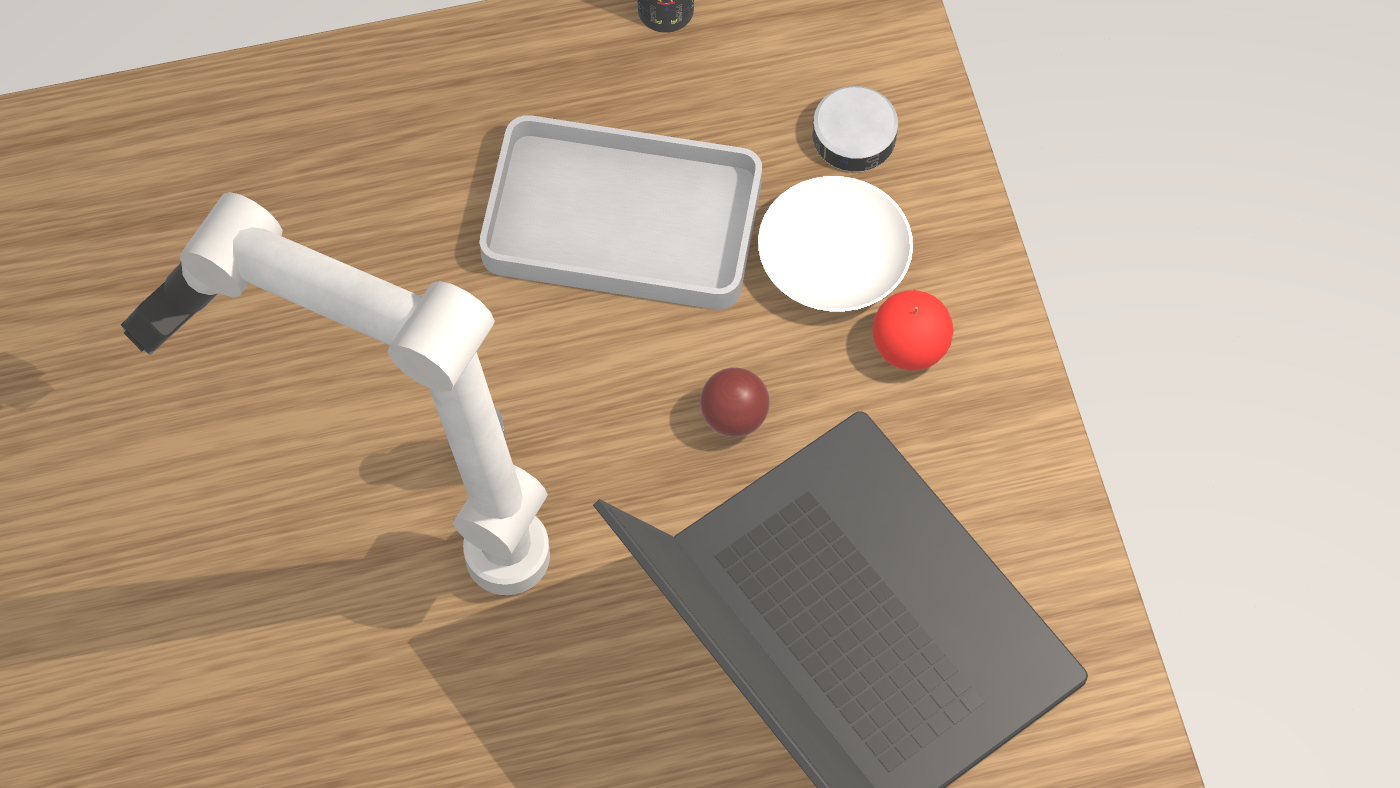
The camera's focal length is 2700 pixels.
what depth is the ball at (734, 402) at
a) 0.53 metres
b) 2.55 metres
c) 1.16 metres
b
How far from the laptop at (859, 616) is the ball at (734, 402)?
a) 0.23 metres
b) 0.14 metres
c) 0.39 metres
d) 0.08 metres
a
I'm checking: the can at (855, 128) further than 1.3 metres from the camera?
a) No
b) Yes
b
